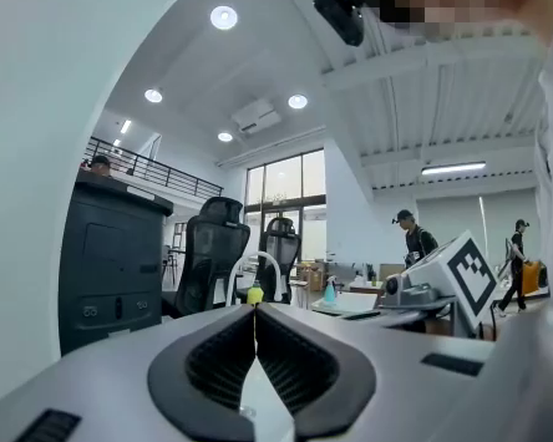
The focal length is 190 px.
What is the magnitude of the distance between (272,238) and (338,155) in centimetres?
464.5

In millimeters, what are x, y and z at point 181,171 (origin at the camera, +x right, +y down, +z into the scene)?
(-3118, -1657, 5577)

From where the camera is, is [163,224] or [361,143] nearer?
[163,224]

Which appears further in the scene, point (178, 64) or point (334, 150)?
point (334, 150)

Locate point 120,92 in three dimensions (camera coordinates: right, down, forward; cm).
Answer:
(-398.3, -339.1, 329.6)

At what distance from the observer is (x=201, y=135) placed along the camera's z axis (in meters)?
5.731

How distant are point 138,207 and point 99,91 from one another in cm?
55.1

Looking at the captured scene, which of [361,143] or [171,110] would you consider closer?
[361,143]

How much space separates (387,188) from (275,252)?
4.188 m

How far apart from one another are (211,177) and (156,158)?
7.082 ft

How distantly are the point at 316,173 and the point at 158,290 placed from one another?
5513mm

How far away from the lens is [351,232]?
4.736 meters

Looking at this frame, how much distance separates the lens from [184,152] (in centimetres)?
567.6

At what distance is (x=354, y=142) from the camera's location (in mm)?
2663

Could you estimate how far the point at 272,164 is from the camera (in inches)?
257.66

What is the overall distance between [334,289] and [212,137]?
6146 millimetres

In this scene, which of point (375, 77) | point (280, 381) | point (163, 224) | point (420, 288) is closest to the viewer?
point (280, 381)

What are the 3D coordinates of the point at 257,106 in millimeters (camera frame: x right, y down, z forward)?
(-450, -2992, 4407)

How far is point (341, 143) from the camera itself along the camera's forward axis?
8.250 feet

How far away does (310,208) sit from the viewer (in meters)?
5.573

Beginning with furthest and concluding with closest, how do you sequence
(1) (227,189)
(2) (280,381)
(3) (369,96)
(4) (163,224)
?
1. (1) (227,189)
2. (3) (369,96)
3. (4) (163,224)
4. (2) (280,381)

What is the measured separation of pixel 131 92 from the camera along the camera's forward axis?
11.248 ft

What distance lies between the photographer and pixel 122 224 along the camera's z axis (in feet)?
1.848
